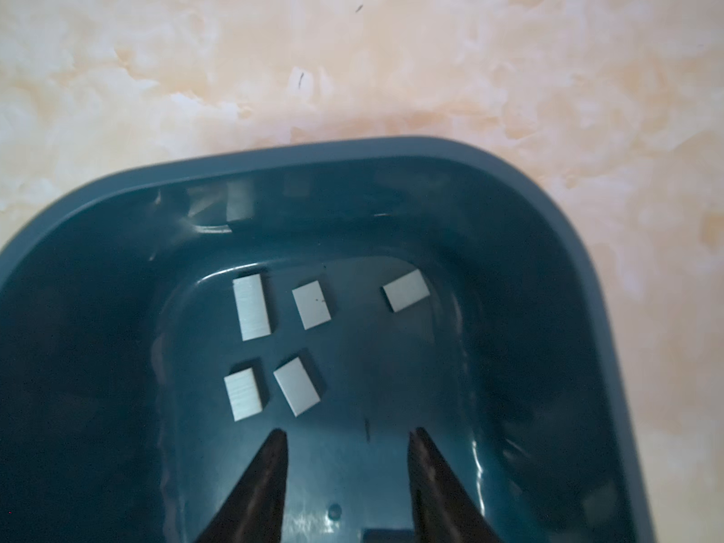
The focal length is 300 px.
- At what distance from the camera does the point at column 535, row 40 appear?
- 16.7 cm
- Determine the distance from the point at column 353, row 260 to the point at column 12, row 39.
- 19.4 cm
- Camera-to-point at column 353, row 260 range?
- 13.9 cm
